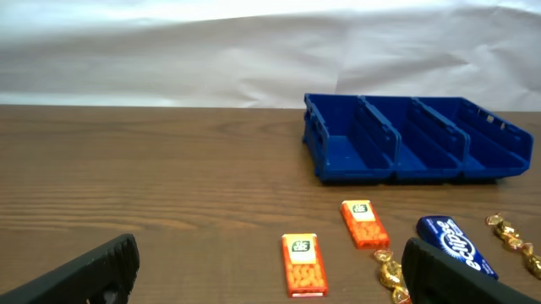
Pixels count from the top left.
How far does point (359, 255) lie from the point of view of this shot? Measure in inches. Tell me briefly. 11.7 inches, roughly.
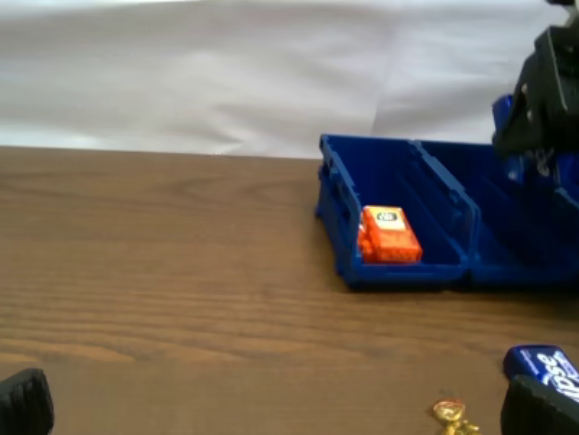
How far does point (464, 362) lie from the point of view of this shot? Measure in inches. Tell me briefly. 13.6 inches, roughly.
